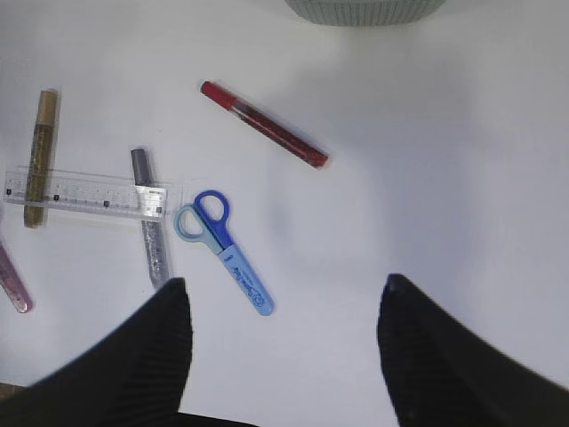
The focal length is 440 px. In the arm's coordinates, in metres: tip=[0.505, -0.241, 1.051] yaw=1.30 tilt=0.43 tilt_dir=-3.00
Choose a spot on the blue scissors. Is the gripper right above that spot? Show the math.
Blue scissors: at (223, 253)
Going straight down, the gripper lands at: (330, 214)
Offset right in the picture ≈ -0.095 m
Offset up in the picture ≈ -0.035 m
Picture right, in the arm's axes = (cos(yaw), sin(yaw)) = (cos(1.30), sin(1.30)) = (0.267, 0.964)
Picture up, in the arm's axes = (-sin(yaw), cos(yaw)) = (-0.964, 0.267)
Move = offset right × picture right + offset up × picture up = -0.095 × (0.267, 0.964) + (-0.035) × (-0.964, 0.267) = (0.008, -0.101) m
New position = tip + move = (0.505, -0.241) + (0.008, -0.101) = (0.513, -0.342) m
Distance to move = √(0.008² + (-0.101)²) = 0.101 m
Lined up (within 0.02 m)? 0.101 ≥ 0.02, so no
